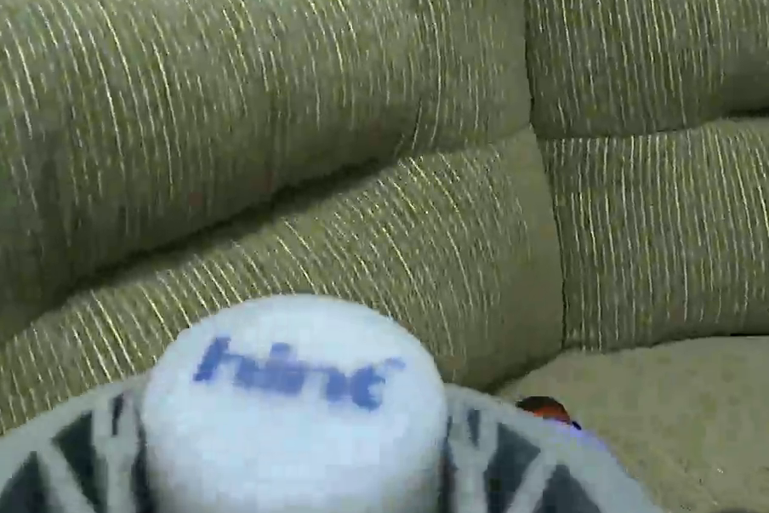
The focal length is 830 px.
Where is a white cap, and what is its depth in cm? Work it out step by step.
Position in the image: (292, 413)
Opposite edges: (146, 453), (442, 453)
Size in pixels = 442 - 146 = 296 px
Real size ≈ 3.6 cm
Depth = focal length * real size / size in pixels = 830 * 3.6 / 296 = 10.1 cm
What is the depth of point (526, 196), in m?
0.690
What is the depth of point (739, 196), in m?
0.717
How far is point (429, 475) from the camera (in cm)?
10.0
